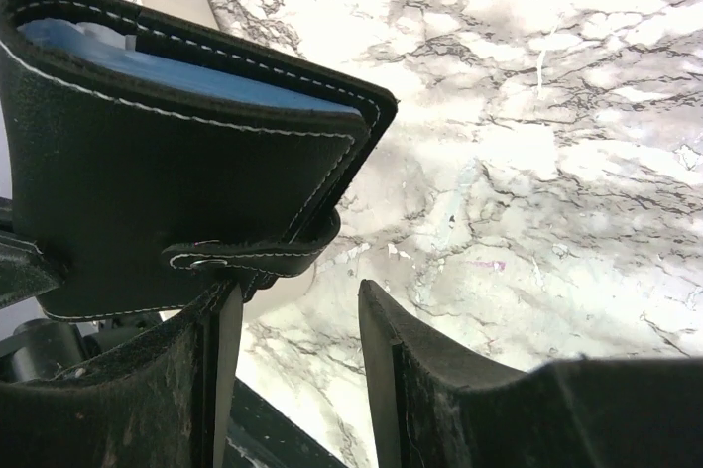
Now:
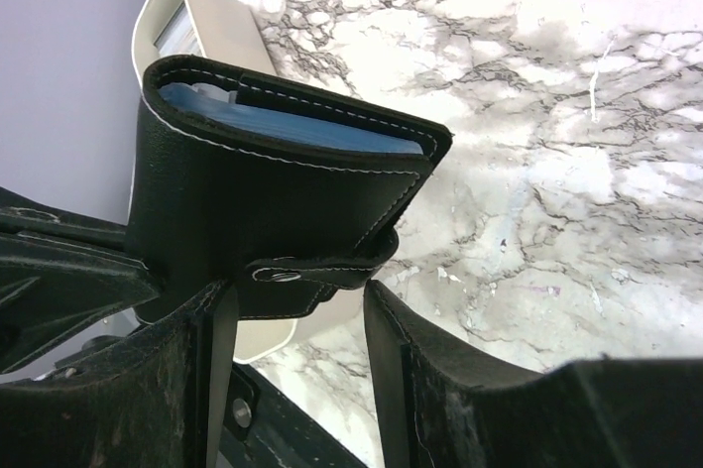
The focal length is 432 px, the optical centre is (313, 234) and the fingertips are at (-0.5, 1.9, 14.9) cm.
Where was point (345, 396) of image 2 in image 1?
[295, 374]
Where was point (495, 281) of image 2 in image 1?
[443, 256]
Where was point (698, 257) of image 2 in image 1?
[630, 232]
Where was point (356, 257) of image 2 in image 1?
[291, 240]
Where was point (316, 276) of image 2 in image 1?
[246, 263]
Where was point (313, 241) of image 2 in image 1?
[240, 222]
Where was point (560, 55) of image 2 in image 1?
[510, 30]
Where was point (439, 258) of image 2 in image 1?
[390, 234]
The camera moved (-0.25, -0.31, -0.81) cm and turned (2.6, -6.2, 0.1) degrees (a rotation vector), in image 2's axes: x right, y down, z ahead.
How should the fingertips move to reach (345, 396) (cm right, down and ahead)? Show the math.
In image 1: (295, 374)
Lens distortion: small
Corrected for the turn = (295, 374) rotated by (-2.6, 6.2, -0.1) degrees = (342, 396)
Parallax in x = 342 − 345 = -3 px, too small to triangulate
Estimated depth ≈ 35.8 cm
Right of the camera = (x − centre x) × depth / focal length = (345 − 313) × 35.8 / 432 = 2.7 cm
Down from the camera = (y − centre y) × depth / focal length = (396 − 234) × 35.8 / 432 = 13.4 cm
From the fingertips = (right, down, depth) − fingertips = (2.7, 13.4, 35.8) − (-0.5, 1.9, 14.9) = (3.2, 11.5, 20.9) cm
Is that point where the fingertips would close? no
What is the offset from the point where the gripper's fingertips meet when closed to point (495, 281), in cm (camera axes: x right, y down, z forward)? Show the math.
In image 1: (443, 256)
Lens distortion: small
Corrected for the turn = (443, 256) rotated by (-2.6, 6.2, -0.1) degrees = (497, 277)
Parallax in y = 277 − 281 = -4 px, too small to triangulate
Estimated depth ≈ 26.7 cm
Right of the camera = (x − centre x) × depth / focal length = (495 − 313) × 26.7 / 432 = 11.2 cm
Down from the camera = (y − centre y) × depth / focal length = (281 − 234) × 26.7 / 432 = 2.9 cm
From the fingertips = (right, down, depth) − fingertips = (11.2, 2.9, 26.7) − (-0.5, 1.9, 14.9) = (11.7, 1.0, 11.8) cm
Is that point where the fingertips would close? no
